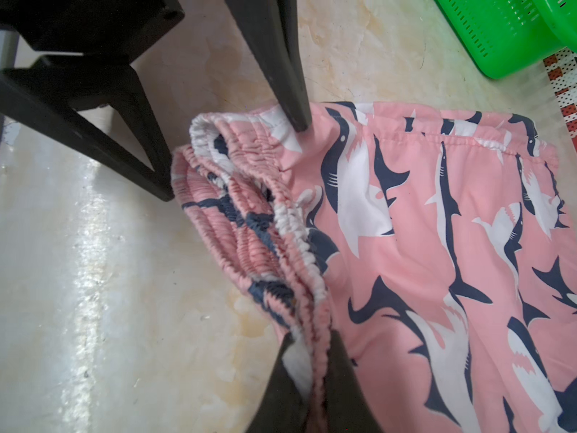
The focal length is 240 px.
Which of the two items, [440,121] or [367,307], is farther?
[440,121]

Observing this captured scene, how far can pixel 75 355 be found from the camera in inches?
5.75

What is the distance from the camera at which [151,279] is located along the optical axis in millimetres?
164

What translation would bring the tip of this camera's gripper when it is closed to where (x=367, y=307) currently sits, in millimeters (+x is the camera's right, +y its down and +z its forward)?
(50, 13, 80)

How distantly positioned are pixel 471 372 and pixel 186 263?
0.224 meters

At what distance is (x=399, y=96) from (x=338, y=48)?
8.7 centimetres

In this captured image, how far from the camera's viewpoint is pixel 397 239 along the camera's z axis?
7.83 inches

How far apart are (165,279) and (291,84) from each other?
137 mm

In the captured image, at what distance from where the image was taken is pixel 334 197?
187mm

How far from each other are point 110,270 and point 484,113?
0.418 m

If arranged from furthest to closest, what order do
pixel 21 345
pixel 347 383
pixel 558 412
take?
pixel 558 412
pixel 21 345
pixel 347 383

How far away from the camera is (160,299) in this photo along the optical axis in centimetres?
16.3

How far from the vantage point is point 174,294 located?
0.166m

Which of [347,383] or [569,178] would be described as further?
[569,178]

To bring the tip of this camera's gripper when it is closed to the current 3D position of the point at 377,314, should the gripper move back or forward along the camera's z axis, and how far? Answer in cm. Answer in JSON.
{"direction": "forward", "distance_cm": 7.9}

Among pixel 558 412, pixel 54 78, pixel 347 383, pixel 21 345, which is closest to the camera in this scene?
pixel 347 383

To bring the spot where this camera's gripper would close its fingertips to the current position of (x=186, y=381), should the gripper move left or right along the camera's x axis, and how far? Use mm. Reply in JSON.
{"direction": "left", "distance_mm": 71}

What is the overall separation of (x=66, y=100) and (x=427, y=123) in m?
0.287

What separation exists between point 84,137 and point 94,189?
56 mm

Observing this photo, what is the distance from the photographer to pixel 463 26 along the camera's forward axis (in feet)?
1.074

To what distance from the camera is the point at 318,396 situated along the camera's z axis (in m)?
0.070

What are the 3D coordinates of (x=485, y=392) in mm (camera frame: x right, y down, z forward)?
(149, 124, 172)

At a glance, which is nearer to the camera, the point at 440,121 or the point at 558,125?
the point at 440,121

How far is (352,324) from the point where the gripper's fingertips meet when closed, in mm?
84

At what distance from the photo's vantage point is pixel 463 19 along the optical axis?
1.060 feet

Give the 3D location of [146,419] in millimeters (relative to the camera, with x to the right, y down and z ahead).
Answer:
(-81, 108, 147)

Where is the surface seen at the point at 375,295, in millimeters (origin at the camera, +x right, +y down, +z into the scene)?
(67, 56, 180)
